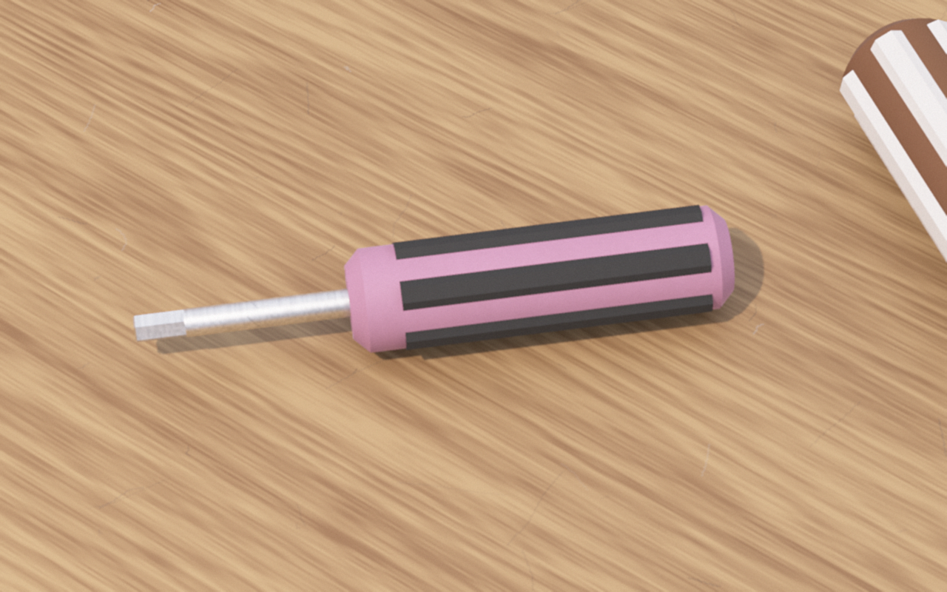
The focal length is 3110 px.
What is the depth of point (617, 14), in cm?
67.5
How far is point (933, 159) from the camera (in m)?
0.62
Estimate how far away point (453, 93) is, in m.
0.66
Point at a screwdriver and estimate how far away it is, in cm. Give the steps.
Location: (501, 283)
Endpoints: (134, 329), (733, 254)
Span in the image = √((733 - 134)² + (329 - 254)²) = 604 px
Actual span ≈ 11.8 cm
Distance = focal length × actual span / span in the image = 3110 × 11.8 / 604 = 60.8 cm
